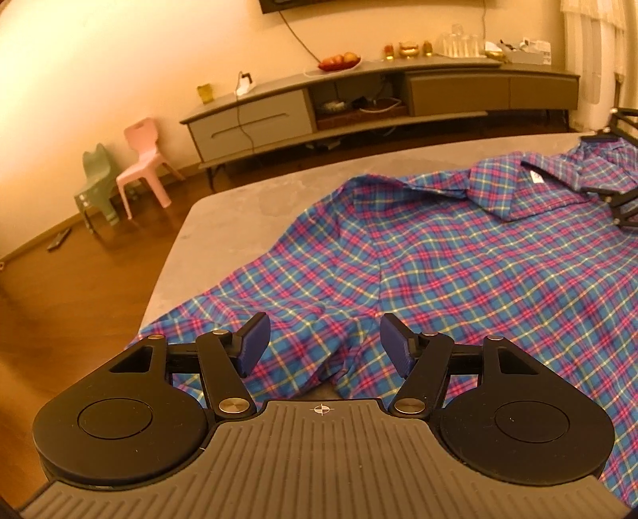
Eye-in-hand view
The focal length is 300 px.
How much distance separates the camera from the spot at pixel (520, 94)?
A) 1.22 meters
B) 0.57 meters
A
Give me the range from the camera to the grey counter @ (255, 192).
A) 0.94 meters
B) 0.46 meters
B
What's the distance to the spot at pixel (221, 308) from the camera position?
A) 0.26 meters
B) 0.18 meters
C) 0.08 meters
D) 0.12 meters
A
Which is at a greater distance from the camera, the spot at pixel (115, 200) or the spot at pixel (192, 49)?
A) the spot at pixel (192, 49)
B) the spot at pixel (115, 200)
B
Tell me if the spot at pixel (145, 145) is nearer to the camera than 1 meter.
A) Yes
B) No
B
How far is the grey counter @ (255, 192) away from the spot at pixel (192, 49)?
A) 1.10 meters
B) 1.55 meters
B
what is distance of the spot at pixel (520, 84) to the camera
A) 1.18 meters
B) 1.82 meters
A
